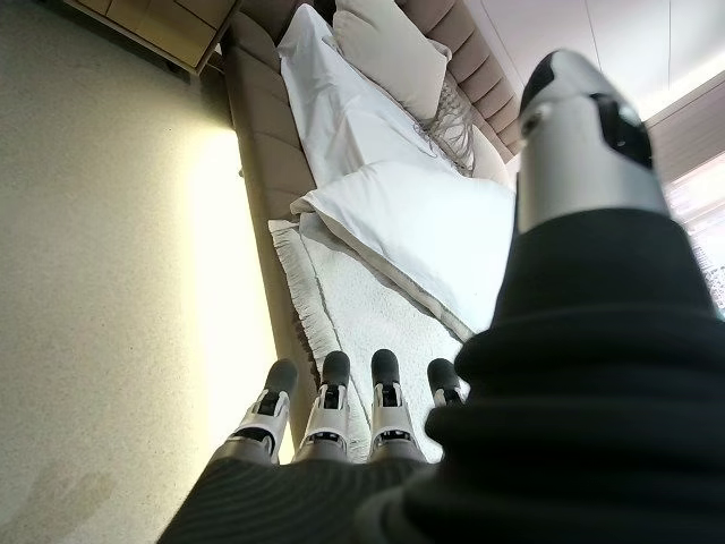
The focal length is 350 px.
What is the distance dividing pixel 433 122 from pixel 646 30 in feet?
4.92

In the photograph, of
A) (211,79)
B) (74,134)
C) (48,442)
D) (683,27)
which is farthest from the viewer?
(683,27)

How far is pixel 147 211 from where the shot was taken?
0.75 meters

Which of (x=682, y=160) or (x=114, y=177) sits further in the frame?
(x=682, y=160)

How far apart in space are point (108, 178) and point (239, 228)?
288 mm

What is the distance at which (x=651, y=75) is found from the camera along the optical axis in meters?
2.16

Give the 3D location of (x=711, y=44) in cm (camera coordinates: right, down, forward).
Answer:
(220.6, -142.8, 207.6)

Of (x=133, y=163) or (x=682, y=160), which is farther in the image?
(x=682, y=160)

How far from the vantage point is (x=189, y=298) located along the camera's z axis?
72.4cm

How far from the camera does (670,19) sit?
1.85 meters

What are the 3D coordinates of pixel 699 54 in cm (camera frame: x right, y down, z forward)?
(216.3, -138.8, 212.3)

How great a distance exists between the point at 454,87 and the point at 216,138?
1.15m

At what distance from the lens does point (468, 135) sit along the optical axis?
1589 millimetres

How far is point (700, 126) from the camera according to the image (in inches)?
88.94

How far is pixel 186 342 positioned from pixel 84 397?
177 millimetres

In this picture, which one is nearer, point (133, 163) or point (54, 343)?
point (54, 343)

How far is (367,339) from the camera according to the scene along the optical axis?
0.58 m

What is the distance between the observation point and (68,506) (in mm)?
464

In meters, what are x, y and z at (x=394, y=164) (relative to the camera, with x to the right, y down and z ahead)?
(0.091, -0.247, 0.764)

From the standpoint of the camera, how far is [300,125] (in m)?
0.97

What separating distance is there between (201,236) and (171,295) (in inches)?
6.83

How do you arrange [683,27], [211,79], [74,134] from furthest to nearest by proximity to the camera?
[683,27] > [211,79] > [74,134]

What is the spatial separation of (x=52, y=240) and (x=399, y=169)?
0.66 meters
